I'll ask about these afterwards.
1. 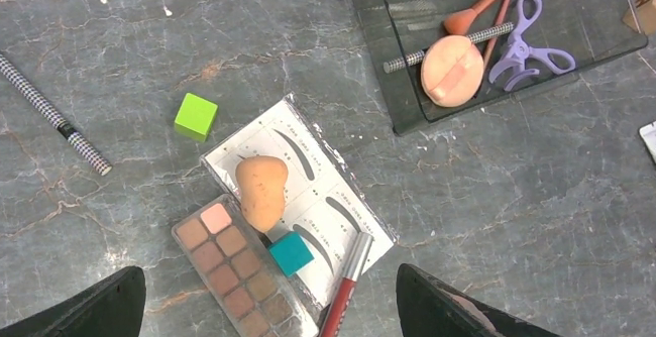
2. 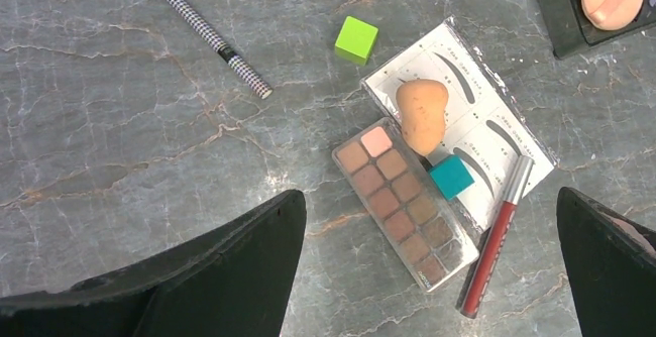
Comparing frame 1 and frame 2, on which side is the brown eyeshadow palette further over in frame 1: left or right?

left

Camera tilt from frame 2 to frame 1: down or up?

up

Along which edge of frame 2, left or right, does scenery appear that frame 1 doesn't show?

left

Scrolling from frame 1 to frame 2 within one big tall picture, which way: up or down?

down

